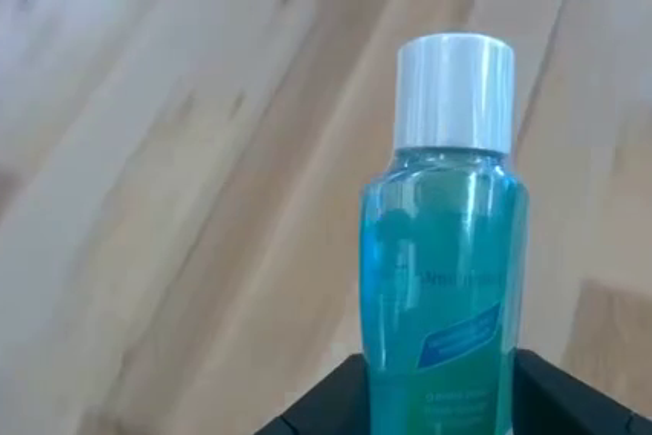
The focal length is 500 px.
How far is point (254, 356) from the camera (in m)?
0.199
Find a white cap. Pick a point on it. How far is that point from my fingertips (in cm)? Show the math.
Where the fingertips would meet: at (444, 367), depth ≈ 11.0 cm
White cap: at (453, 95), depth ≈ 8.8 cm
Ahead = object depth - fingertip depth = 8.8 - 11.0 = -2.2 cm
Right of the fingertips ≈ 0.0 cm
Down from the fingertips ≈ -5.2 cm
Distance = √(ahead² + right² + down²) = √((-2.2)² + 0.0² + (-5.2)²) = 5.6 cm
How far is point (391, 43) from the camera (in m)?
0.256
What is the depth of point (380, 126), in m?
0.236
